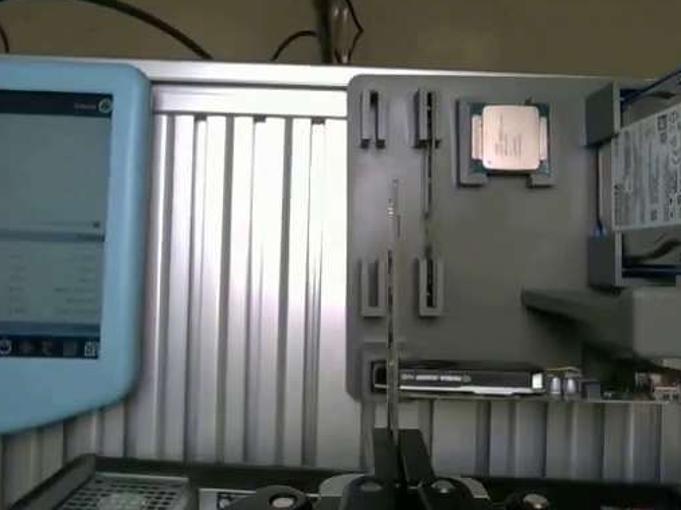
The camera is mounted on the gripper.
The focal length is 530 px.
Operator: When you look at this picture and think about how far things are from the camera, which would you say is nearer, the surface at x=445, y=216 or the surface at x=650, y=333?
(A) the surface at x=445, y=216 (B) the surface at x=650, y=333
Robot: B
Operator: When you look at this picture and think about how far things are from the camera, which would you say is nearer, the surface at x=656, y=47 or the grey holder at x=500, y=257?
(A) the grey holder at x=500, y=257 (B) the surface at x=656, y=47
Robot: A
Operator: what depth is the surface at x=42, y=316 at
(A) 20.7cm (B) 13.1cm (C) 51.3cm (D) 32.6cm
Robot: D
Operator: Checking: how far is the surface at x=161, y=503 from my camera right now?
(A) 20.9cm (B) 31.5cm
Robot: B
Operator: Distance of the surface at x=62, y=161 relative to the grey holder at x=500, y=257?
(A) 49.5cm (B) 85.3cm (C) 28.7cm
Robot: C
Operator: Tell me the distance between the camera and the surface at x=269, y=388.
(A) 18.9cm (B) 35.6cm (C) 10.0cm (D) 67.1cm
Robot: B
